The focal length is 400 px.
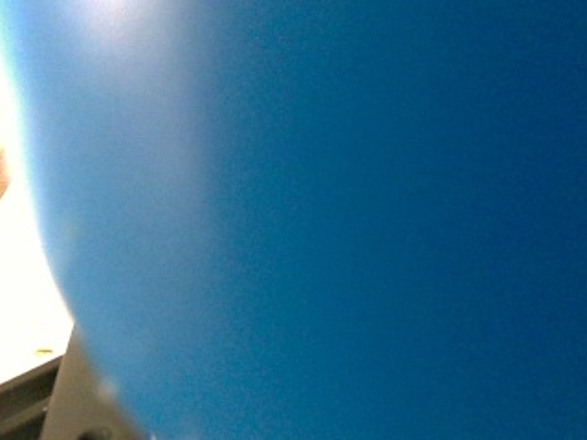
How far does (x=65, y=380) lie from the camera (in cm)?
6.1

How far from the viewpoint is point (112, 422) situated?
0.056 meters

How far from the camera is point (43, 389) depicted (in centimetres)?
6.7

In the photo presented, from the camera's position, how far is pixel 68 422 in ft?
0.180
